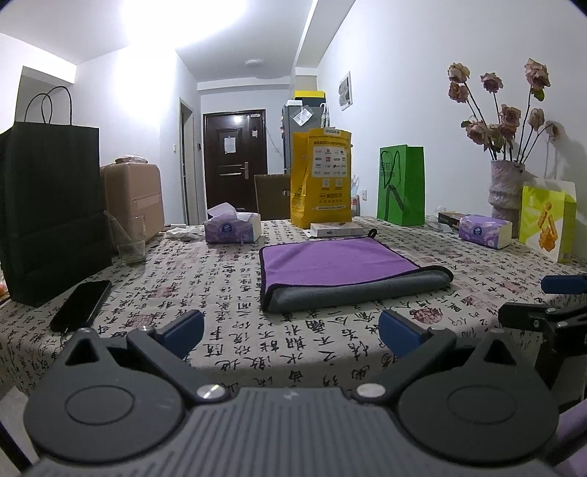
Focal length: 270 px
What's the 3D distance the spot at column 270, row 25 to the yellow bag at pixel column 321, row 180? 2.915 m
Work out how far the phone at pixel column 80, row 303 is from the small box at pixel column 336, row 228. They're about 0.605 m apart.
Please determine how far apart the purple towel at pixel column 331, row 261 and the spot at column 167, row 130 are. Straight line: 3.133 m.
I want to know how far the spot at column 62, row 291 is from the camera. I'd say 0.370 m.
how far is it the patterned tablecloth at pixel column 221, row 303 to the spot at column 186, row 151 It comes to 4.196 m.
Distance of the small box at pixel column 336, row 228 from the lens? It's roughly 0.711 m from the lens.
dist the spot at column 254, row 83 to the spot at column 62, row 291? 4.813 m or so.
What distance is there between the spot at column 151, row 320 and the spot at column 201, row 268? They're about 0.201 m apart.
